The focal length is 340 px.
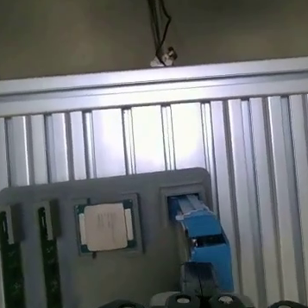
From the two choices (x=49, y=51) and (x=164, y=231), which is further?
(x=49, y=51)

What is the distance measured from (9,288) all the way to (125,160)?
0.509ft

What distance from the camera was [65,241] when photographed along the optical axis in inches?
13.09

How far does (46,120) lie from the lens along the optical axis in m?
0.345

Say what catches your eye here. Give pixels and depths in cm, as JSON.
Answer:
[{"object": "disk", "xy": [199, 236], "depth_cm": 17.3}, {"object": "small square silver chip", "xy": [104, 225], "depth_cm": 31.6}]

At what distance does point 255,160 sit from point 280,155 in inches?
1.00

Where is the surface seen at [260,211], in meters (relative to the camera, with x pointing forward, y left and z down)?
(0.329, -0.104, 0.056)

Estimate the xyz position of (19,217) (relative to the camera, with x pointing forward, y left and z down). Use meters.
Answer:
(0.328, 0.127, 0.060)

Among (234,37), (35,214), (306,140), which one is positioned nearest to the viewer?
(35,214)

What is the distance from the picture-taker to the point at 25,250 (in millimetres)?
333

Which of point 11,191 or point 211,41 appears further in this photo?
point 211,41

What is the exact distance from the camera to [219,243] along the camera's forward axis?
0.578 feet

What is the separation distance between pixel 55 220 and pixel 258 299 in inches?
8.18

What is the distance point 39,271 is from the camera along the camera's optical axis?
33.2cm

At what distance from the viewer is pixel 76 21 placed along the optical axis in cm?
118.8

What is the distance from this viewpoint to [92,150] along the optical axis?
0.339 m

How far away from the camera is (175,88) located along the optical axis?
13.25 inches

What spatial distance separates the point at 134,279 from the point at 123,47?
98.5 centimetres
